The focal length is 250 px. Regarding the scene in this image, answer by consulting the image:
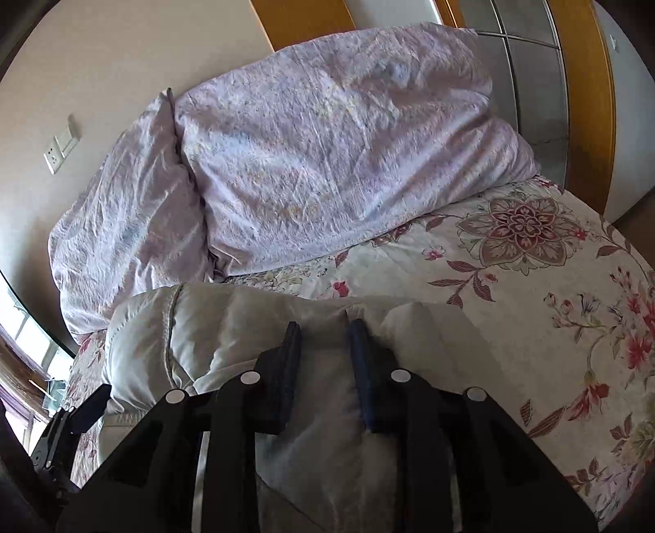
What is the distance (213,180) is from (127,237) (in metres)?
0.206

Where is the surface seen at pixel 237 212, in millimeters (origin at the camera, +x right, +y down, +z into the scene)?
(-131, -79, 348)

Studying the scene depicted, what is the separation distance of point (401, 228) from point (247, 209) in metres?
0.217

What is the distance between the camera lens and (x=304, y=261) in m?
0.355

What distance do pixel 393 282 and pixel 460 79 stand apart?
368mm

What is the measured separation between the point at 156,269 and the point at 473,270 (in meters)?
0.456

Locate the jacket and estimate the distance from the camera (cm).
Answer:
(229, 323), 11.7 cm

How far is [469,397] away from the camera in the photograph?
0.065 metres

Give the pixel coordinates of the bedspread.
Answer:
[552, 287]

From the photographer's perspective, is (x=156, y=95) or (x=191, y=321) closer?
(x=191, y=321)

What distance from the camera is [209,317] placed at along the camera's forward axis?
0.389 feet

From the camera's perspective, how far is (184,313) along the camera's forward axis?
119 millimetres

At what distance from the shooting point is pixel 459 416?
0.062m

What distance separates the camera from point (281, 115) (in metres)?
0.297

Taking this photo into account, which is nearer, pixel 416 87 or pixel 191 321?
pixel 191 321

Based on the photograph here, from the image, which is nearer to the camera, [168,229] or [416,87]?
[416,87]

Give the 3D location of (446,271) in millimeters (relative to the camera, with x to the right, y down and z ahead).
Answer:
(131, 6, 255)

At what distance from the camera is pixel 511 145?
288 millimetres

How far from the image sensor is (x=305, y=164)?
30.9cm
